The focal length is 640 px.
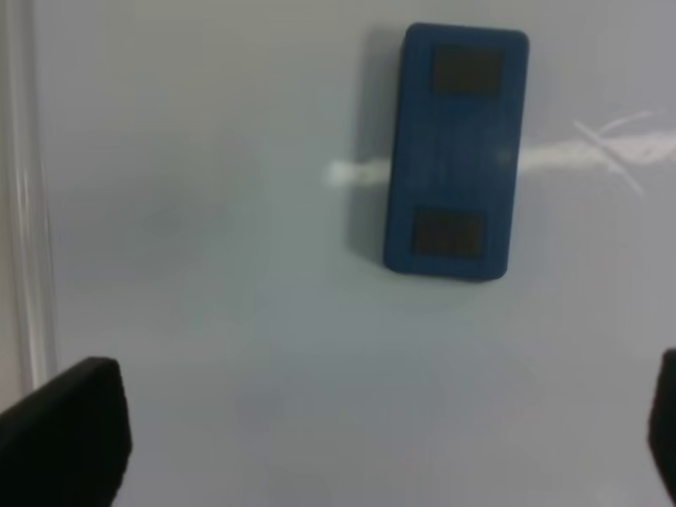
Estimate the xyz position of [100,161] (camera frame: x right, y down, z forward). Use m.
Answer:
(-0.111, -0.042, 0.305)

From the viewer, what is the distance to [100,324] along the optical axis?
0.31 m

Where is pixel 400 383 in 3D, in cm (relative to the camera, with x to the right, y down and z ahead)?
(3.0, 6.4, 30.5)

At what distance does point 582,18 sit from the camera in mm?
289

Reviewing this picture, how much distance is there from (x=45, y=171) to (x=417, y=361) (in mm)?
198

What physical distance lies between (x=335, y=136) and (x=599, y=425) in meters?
0.18

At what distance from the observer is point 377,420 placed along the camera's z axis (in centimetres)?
30.6

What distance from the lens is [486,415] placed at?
0.30 metres

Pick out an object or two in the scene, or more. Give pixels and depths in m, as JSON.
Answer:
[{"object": "eraser", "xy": [457, 151], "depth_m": 0.279}]

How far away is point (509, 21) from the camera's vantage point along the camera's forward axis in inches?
11.47

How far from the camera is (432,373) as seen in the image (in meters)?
0.30

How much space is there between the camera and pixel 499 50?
0.911ft

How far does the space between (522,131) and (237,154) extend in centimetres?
13.3

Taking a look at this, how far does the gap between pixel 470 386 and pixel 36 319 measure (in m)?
0.21

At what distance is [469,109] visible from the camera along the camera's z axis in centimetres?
27.8
